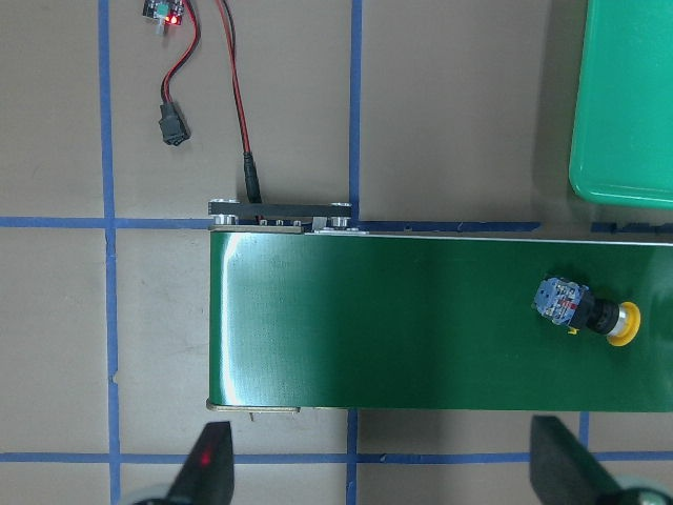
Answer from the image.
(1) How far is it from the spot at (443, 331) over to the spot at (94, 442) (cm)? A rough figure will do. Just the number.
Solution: 37
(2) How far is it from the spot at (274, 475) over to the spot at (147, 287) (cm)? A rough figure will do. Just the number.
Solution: 23
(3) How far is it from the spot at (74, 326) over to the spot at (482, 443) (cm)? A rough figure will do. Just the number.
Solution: 43
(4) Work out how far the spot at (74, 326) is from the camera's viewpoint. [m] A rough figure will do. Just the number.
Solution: 0.49
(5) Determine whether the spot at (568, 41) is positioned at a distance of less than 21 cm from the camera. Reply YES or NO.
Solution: NO
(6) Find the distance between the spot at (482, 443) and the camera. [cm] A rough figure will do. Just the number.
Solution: 51
